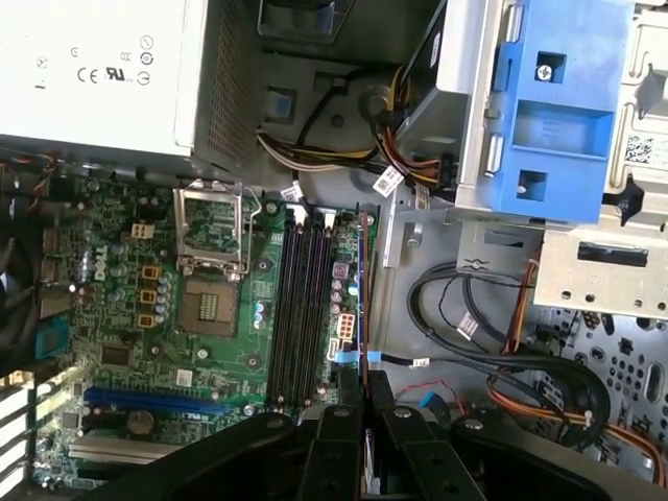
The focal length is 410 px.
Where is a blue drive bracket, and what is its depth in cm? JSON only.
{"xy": [553, 116], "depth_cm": 15.7}
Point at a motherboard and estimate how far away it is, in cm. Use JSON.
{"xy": [158, 303], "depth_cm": 30.8}
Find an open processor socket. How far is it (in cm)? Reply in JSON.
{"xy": [210, 262], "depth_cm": 30.2}
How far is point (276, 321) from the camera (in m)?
0.308
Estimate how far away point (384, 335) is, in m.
0.330
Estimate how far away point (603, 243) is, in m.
0.165
